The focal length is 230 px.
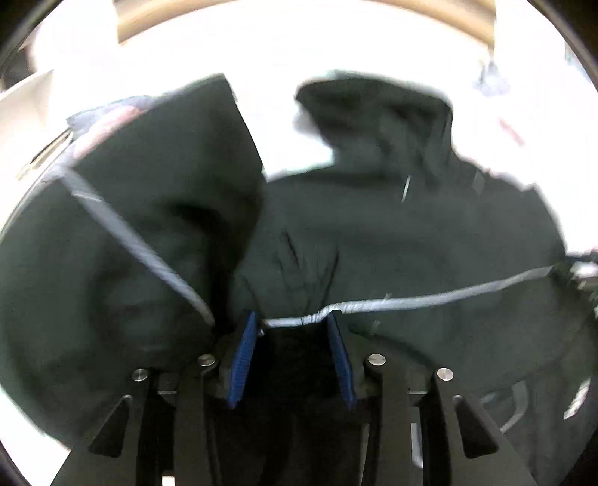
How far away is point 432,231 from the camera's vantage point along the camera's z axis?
15.6 cm

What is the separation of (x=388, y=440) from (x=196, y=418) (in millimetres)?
50

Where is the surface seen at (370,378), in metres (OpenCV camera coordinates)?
(0.026, 0.042, 0.067)

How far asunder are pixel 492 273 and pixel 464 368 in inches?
3.38

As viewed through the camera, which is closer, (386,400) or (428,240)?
(386,400)

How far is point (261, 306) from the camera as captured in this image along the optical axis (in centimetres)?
12.8

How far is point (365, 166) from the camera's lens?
177 mm

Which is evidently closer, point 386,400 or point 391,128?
point 386,400

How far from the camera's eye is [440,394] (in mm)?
53

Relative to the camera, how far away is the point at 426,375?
2.61 inches

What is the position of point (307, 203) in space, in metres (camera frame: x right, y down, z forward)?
(0.009, -0.036, 0.157)

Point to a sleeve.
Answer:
(142, 209)

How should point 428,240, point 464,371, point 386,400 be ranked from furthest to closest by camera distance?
point 428,240 → point 464,371 → point 386,400

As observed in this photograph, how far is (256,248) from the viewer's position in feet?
0.467

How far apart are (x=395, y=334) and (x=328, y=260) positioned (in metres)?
0.062

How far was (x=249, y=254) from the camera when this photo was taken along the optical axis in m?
0.141

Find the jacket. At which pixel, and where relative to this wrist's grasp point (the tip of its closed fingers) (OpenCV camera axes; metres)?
[411,232], offset (0.087, -0.052, 0.023)

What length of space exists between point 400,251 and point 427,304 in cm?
4.1

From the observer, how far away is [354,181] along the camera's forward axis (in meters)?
0.170
